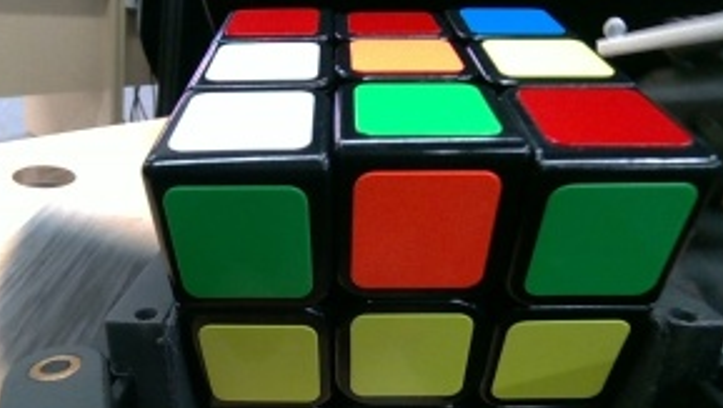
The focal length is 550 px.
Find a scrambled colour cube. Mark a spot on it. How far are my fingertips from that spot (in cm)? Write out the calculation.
Where the fingertips would meet: pixel (375, 291), depth ≈ 11.4 cm
Scrambled colour cube: pixel (424, 224), depth ≈ 6.8 cm
Ahead = object depth - fingertip depth = 6.8 - 11.4 = -4.6 cm
Right of the fingertips ≈ 0.2 cm
Down from the fingertips ≈ -1.1 cm
Straight-line distance = √(ahead² + right² + down²) = √((-4.6)² + 0.2² + (-1.1)²) = 4.7 cm
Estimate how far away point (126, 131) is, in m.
0.592
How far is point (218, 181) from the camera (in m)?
0.065
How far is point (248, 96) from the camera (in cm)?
7.5
